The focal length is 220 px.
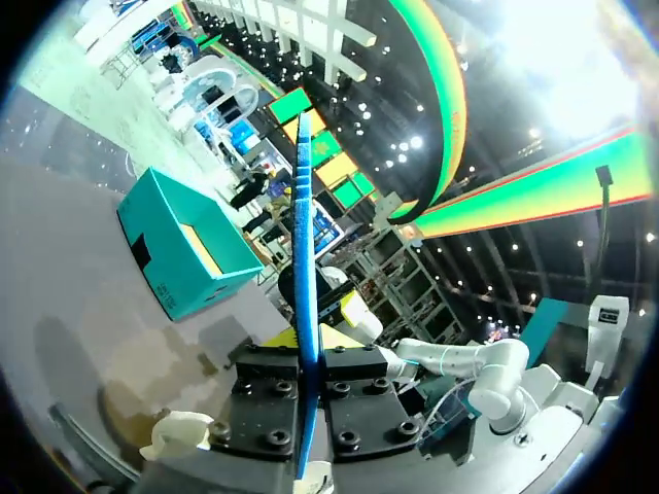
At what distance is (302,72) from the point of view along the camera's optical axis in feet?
17.933

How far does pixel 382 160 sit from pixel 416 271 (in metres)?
4.843

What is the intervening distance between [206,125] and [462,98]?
5.669 m

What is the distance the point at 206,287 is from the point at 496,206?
4.695m

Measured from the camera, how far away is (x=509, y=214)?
303.1 centimetres

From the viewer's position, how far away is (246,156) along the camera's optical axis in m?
6.095

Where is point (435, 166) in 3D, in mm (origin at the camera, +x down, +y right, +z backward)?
(-1932, 2699, -4496)

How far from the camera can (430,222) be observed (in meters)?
5.252

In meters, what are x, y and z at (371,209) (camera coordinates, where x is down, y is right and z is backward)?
(-1.159, 1.512, -6.641)

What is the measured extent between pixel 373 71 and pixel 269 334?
5.736 meters

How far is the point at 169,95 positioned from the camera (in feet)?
11.802

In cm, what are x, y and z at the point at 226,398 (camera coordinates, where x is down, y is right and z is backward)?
(28.3, -18.0, -30.2)

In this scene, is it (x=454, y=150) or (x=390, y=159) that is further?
(x=390, y=159)

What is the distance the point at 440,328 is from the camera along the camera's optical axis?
91.24 inches

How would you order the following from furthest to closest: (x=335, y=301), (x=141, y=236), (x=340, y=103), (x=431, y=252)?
(x=431, y=252) > (x=340, y=103) > (x=141, y=236) > (x=335, y=301)

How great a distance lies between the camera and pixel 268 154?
20.389 feet

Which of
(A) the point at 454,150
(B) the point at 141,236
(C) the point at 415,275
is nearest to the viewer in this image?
(B) the point at 141,236

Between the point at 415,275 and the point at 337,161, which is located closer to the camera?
the point at 415,275

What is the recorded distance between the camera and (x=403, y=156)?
5262 mm

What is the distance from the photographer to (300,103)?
599.2cm

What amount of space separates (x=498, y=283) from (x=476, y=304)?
1.493 metres

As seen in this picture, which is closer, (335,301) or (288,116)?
(335,301)

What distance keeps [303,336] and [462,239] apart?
631.2 centimetres
